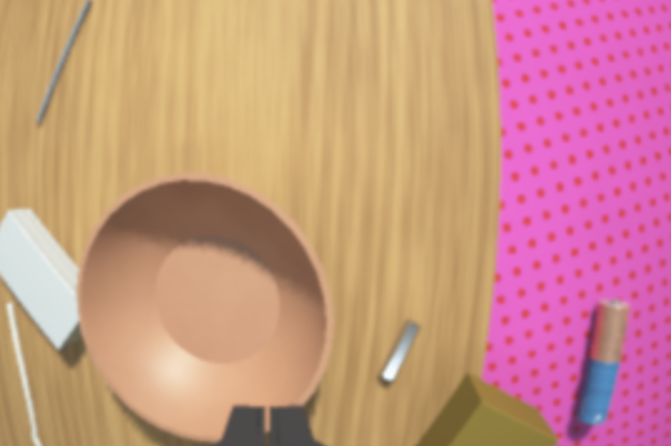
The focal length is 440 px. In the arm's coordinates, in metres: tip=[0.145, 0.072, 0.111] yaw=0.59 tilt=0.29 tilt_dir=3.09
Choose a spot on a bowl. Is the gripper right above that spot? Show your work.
Bowl: at (203, 302)
Spot straight below the gripper: (309, 344)
Gap right in the picture ≈ -0.059 m
Gap up in the picture ≈ 0.012 m
Picture right, in the arm's axes = (cos(yaw), sin(yaw)) = (cos(0.59), sin(0.59)) = (0.831, 0.556)
Picture up, in the arm's axes = (-sin(yaw), cos(yaw)) = (-0.556, 0.831)
Move = gap right · picture right + gap up · picture up = -0.059 · (0.831, 0.556) + 0.012 · (-0.556, 0.831) = (-0.056, -0.023) m
New position = tip + move = (0.145, 0.072) + (-0.056, -0.023) = (0.089, 0.049) m
Length of the move = √((-0.056)² + (-0.023)²) = 0.061 m
Lined up (within 0.02 m)? 0.061 ≥ 0.02, so no
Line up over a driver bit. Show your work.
Driver bit: at (400, 350)
Spot straight below the gripper: (309, 344)
Gap right in the picture ≈ 0.042 m
Gap up in the picture ≈ -0.005 m
Picture right, in the arm's axes = (cos(yaw), sin(yaw)) = (cos(0.59), sin(0.59)) = (0.831, 0.556)
Picture up, in the arm's axes = (-sin(yaw), cos(yaw)) = (-0.556, 0.831)
Move = gap right · picture right + gap up · picture up = 0.042 · (0.831, 0.556) + (-0.005) · (-0.556, 0.831) = (0.038, 0.019) m
New position = tip + move = (0.145, 0.072) + (0.038, 0.019) = (0.183, 0.091) m
Length of the move = √(0.038² + 0.019²) = 0.042 m
Lined up before the move (within 0.02 m)? 0.042 ≥ 0.02, so no
